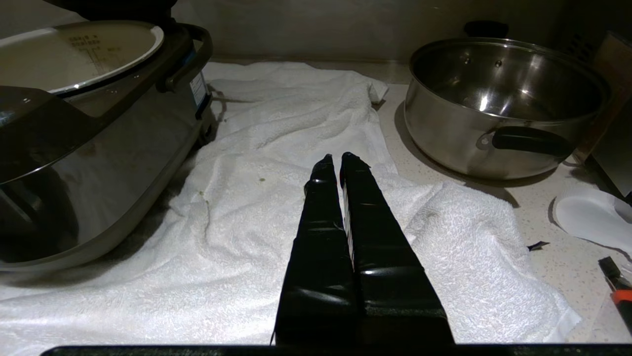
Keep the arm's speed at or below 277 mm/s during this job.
(1) From the camera's viewpoint, is the spot at [304, 119] closer in than the spot at [268, 269]?
Solution: Nope.
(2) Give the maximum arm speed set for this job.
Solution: 277 mm/s
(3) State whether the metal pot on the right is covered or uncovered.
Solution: Uncovered, with no lid on
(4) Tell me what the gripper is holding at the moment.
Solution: The gripper isn't holding anything.
(5) Tell me the distance from the viewpoint to the spot at [610, 316]. Answer in a sentence.
Solution: The depth is 31.1 centimeters.
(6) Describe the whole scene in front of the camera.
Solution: A black-wrapped gripper points over a counter partly covered with rumpled white towelling. A large cooker with a cream inner pot stands on the left, and a shiny metal pot with black handles is on the right. A white spoon-shaped item and part of a black and orange object are at the right edge.
(7) Distance of the spot at [610, 316] relative to the towel at [277, 123]? Tell me briefly.
Solution: ~46.0 centimeters
(8) What's the depth of the towel at [277, 123] in this frame? Tell me briefly.
Solution: About 50.7 centimeters.
